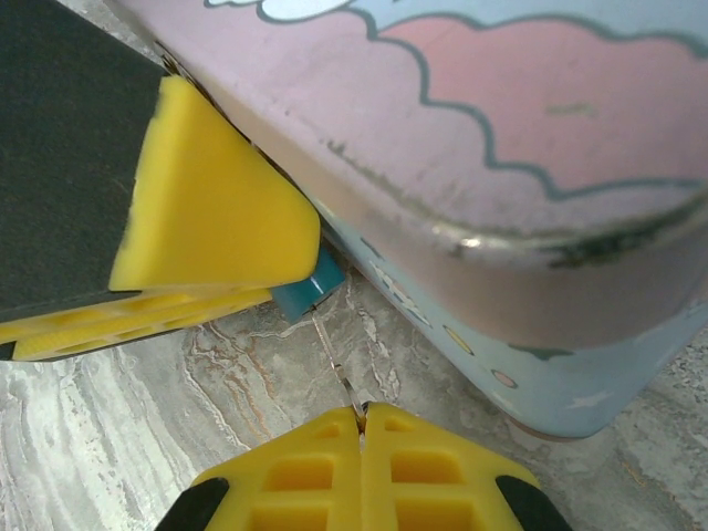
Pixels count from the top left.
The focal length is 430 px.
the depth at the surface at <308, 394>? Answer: 13.0 cm from the camera.
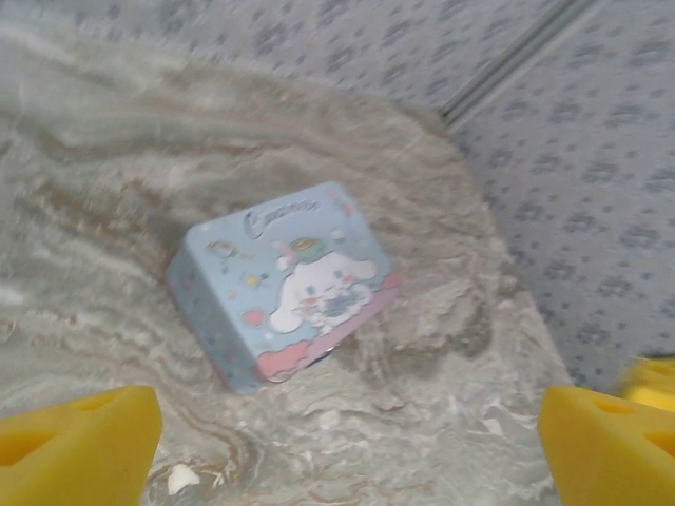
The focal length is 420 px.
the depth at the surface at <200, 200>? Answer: 40.0 cm from the camera.
